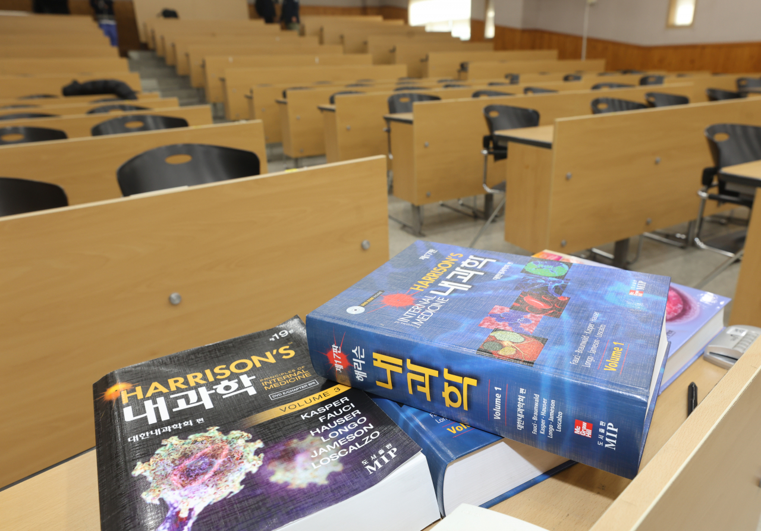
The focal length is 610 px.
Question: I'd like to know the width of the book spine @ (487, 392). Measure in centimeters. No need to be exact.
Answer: About 6 centimeters.

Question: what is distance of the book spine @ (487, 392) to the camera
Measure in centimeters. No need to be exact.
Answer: About 49 centimeters.

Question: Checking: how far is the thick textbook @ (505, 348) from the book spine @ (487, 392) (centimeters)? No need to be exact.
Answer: About 4 centimeters.

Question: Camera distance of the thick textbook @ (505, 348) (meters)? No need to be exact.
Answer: About 0.49 meters.

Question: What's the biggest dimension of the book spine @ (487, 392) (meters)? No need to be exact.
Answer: About 0.28 meters.

